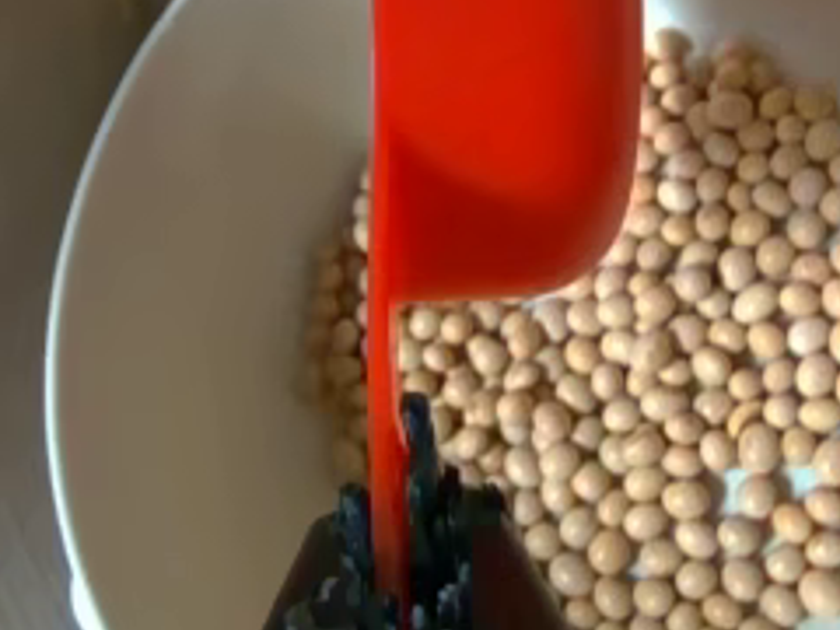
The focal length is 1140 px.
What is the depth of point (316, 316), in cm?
22.7
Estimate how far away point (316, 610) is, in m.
0.080
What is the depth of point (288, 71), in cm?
21.4
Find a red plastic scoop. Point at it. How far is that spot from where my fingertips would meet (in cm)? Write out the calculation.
Where the fingertips would meet: at (375, 614), depth ~ 9.5 cm
Red plastic scoop: at (509, 50), depth ~ 10.9 cm
Ahead = object depth - fingertip depth = 10.9 - 9.5 = 1.4 cm
Right of the fingertips ~ 1.3 cm
Down from the fingertips ~ -4.9 cm
Total distance = sqrt(ahead**2 + right**2 + down**2) = sqrt(1.4**2 + 1.3**2 + (-4.9)**2) = 5.3 cm
